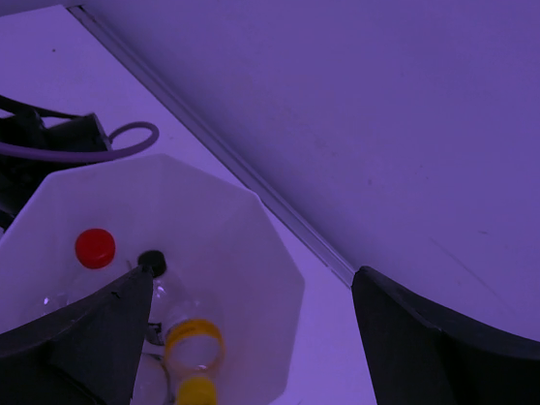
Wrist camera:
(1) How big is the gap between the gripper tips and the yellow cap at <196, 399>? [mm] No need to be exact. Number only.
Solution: 185
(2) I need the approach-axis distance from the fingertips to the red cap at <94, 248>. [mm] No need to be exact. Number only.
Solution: 103
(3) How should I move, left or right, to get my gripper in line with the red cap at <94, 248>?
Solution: left
